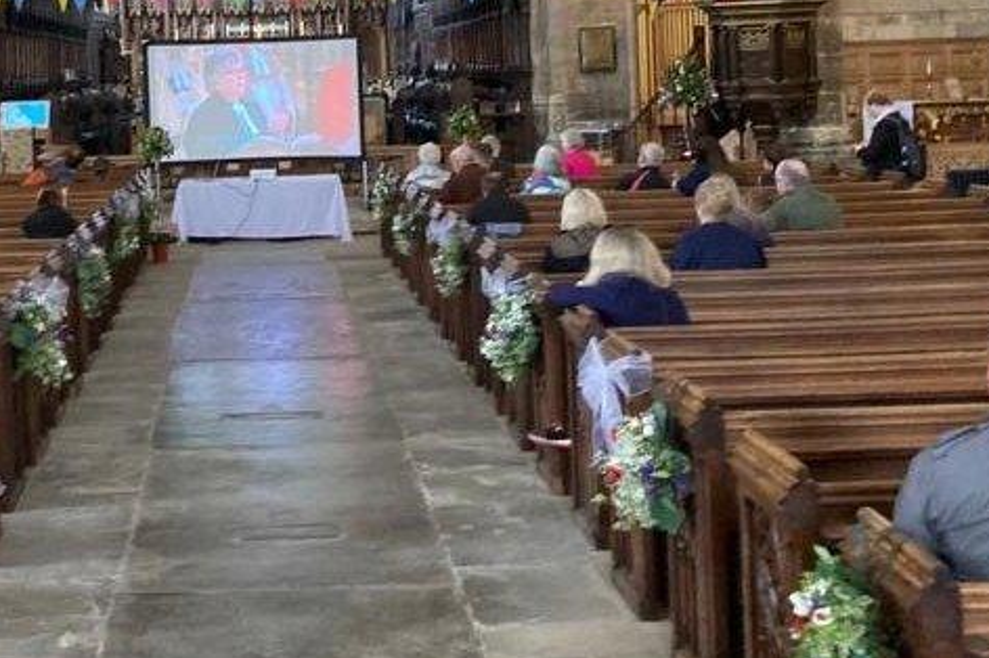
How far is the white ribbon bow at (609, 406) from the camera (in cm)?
572.7
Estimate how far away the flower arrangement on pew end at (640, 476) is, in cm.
509.4
